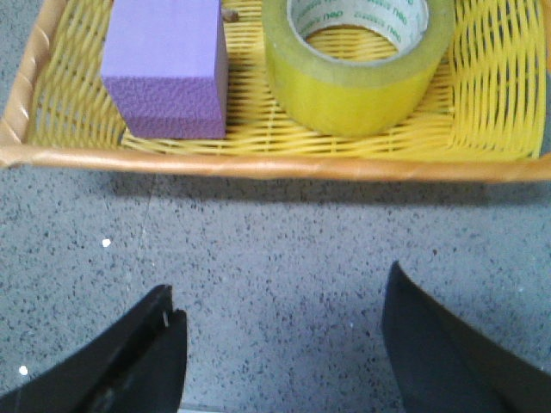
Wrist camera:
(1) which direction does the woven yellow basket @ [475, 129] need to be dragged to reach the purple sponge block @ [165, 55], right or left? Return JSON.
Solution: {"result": "left"}
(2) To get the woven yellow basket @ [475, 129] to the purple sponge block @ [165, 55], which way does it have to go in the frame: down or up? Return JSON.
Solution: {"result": "up"}
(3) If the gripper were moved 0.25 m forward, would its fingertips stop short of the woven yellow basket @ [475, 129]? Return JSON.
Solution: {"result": false}
